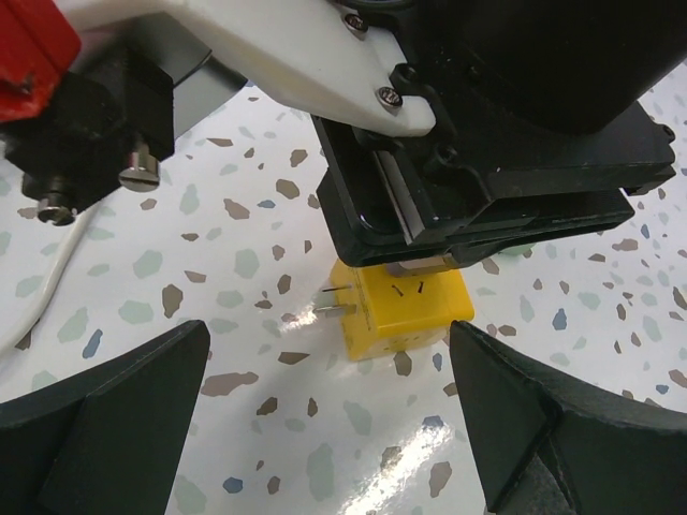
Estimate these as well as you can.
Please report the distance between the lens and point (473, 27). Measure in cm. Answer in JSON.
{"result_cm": 8}

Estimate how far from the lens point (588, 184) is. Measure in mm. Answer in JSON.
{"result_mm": 96}

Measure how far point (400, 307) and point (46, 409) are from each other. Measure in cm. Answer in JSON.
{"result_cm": 16}

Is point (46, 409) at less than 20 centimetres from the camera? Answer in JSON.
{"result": true}

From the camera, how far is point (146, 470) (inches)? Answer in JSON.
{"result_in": 4}

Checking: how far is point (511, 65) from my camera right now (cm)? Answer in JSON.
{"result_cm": 8}

